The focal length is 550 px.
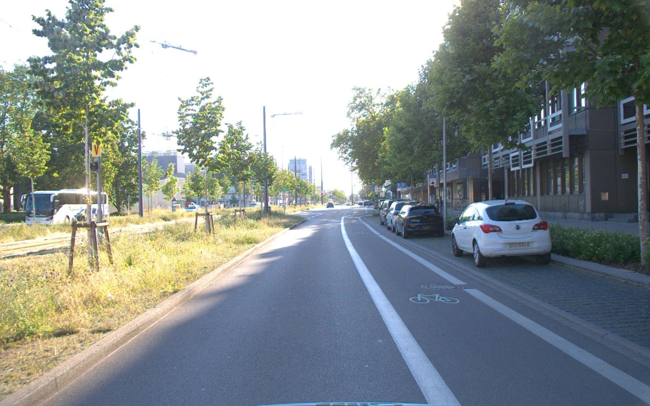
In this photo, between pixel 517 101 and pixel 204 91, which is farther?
pixel 204 91

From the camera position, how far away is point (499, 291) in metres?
9.64

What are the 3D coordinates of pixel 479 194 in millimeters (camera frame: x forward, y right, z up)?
(56845, 15488, 505)

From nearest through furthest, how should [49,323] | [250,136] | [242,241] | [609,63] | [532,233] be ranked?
[49,323]
[609,63]
[532,233]
[242,241]
[250,136]

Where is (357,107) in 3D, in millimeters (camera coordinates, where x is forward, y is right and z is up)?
(74903, 3705, 12070)

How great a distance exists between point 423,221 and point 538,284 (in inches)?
517

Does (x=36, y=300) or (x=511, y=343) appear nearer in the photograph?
(x=511, y=343)

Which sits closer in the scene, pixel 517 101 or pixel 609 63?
pixel 609 63

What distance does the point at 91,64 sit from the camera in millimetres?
10321

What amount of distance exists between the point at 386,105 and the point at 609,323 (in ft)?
228

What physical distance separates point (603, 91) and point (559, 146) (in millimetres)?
18625

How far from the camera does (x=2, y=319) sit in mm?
6424

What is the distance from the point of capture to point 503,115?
20161mm

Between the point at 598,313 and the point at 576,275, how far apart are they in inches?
142

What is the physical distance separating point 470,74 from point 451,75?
709mm

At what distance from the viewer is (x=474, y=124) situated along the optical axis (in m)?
20.5

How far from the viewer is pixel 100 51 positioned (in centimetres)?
1082

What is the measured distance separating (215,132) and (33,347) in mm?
16568

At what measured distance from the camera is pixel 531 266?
1255 cm

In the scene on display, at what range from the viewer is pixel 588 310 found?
769cm

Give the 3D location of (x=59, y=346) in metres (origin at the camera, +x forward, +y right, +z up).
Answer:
(5.36, -2.66, -1.38)

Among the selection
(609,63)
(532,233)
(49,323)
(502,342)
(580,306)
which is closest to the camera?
(502,342)

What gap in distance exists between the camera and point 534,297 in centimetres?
889
